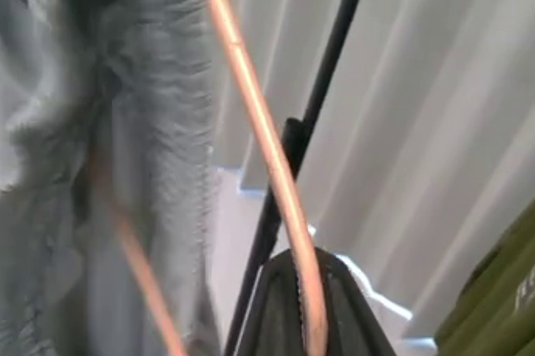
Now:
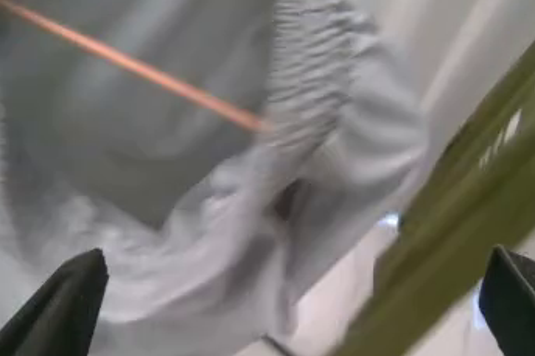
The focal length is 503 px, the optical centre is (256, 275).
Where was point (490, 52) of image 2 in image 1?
[516, 196]
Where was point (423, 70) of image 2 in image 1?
[456, 209]
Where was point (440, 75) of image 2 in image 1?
[472, 214]
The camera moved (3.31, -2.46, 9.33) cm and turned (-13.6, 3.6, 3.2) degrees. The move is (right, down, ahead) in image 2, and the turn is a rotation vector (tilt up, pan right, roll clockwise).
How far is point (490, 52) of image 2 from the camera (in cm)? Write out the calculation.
In image 1: (516, 196)
Lens distortion: small
Without the rotation = (516, 196) rotated by (13.6, -3.6, -3.2) degrees = (486, 56)
Disparity in x = 486 - 490 = -4 px, too small to triangulate
Estimated depth ~ 103.4 cm
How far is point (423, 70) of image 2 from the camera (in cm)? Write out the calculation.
In image 1: (456, 209)
Lens distortion: small
Without the rotation = (456, 209) rotated by (13.6, -3.6, -3.2) degrees = (424, 73)
Disparity in y = 73 - 70 = 3 px, too small to triangulate
Estimated depth ~ 116.4 cm
